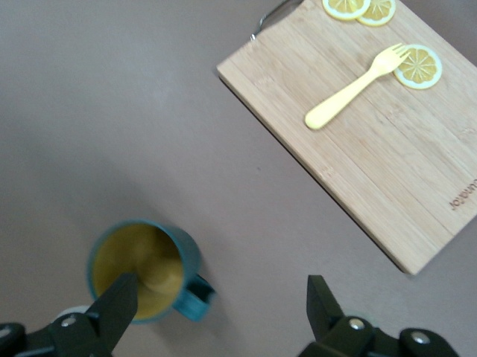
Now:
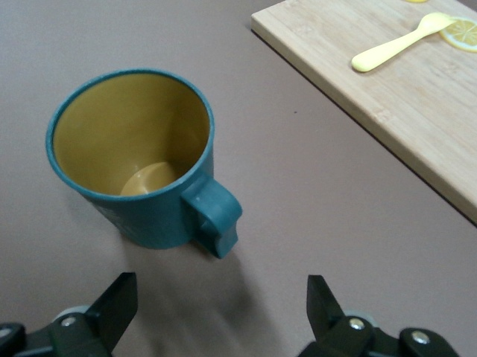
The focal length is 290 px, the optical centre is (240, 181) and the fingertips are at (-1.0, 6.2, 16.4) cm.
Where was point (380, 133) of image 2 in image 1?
[325, 187]
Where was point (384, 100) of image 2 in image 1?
[330, 156]
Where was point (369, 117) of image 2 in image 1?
[316, 175]
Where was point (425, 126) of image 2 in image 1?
[360, 180]
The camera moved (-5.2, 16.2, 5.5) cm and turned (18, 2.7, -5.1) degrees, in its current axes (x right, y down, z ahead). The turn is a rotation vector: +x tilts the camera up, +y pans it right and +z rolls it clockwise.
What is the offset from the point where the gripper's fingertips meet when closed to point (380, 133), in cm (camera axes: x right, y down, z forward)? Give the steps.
In image 1: (325, 187)
Lens distortion: small
Without the rotation = (325, 187) rotated by (-18, -2.7, 5.1) degrees = (310, 289)
Shift in y = 289 - 133 = 156 px
Pixels from centre = 289 - 181 = 108 px
Depth = (focal length × move down - pixels from centre × move ahead) / shift = (290 × 16.2 - 108 × 5.5) / 156 = (4698 - 594) / 156 = 4104 / 156 = 26.3 cm
Right of the camera = (x - centre x) × depth / focal length = (380 - 240) × 26.3 / 290 = 12.7 cm
Down from the camera = (y - centre y) × depth / focal length = (133 - 181) × 26.3 / 290 = -4.4 cm
From the fingertips = (right, down, depth) - fingertips = (12.7, -4.4, 26.3) - (-1.0, 6.2, 16.4) = (13.7, -10.6, 9.9) cm
If I closed now, would that point be between the fingertips? no
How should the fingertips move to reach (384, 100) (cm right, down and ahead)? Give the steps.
In image 1: (330, 156)
Lens distortion: small
Without the rotation = (330, 156) rotated by (-18, -2.7, 5.1) degrees = (315, 256)
Shift in y = 256 - 100 = 156 px
Pixels from centre = 256 - 181 = 75 px
Depth = (focal length × move down - pixels from centre × move ahead) / shift = (290 × 16.2 - 75 × 5.5) / 156 = (4698 - 412.5) / 156 = 4285.5 / 156 = 27.5 cm
Right of the camera ≈ 13.8 cm
Down from the camera ≈ -7.8 cm
From the fingertips = (right, down, depth) - fingertips = (13.8, -7.8, 27.5) - (-1.0, 6.2, 16.4) = (14.8, -14.0, 11.1) cm
If I closed now, would that point be between the fingertips? no
